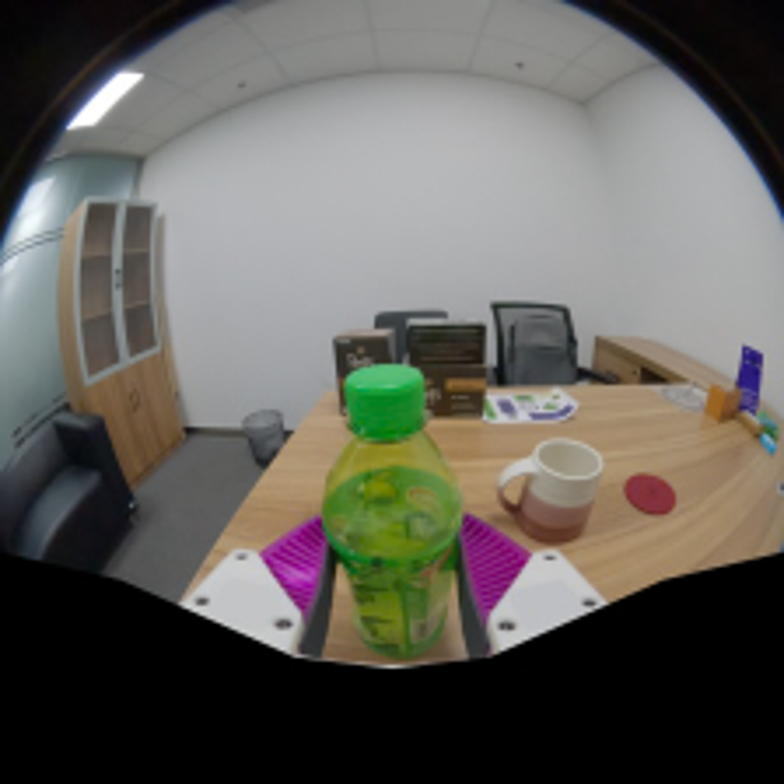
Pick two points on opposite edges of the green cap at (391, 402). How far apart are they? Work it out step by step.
Physical size ≈ 2.4 cm
Edge pixels: (348, 402), (425, 402)
Size in pixels = 425 - 348 = 77 px
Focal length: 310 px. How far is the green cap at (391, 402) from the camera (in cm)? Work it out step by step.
Distance from the camera = focal length · physical size / size in pixels = 310 · 2.4 / 77 = 9.7 cm
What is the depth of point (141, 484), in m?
1.393
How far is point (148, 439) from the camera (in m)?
1.554
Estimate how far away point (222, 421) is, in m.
1.994
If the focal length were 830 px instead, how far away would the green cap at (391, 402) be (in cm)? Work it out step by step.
Distance from the camera = focal length · physical size / size in pixels = 830 · 2.4 / 77 = 25.9 cm
